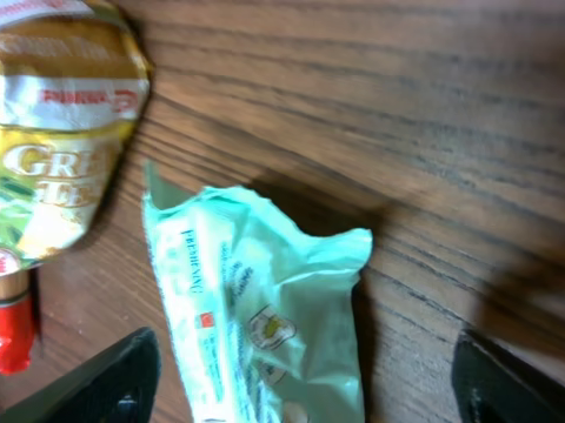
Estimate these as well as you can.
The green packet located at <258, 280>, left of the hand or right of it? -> left
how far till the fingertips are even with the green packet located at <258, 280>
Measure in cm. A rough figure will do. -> 1
